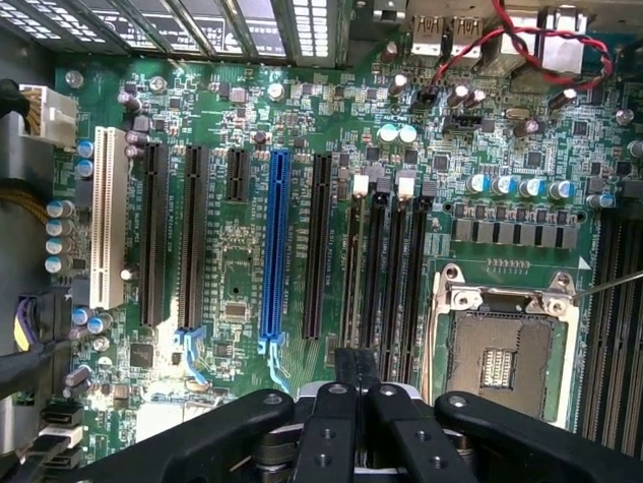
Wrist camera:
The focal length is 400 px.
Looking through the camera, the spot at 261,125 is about 195 mm away.
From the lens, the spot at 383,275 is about 198 mm away.
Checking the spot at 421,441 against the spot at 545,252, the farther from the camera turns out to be the spot at 545,252.
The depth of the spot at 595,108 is 193 mm.
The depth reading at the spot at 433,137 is 194 mm.
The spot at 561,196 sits 189 mm from the camera.
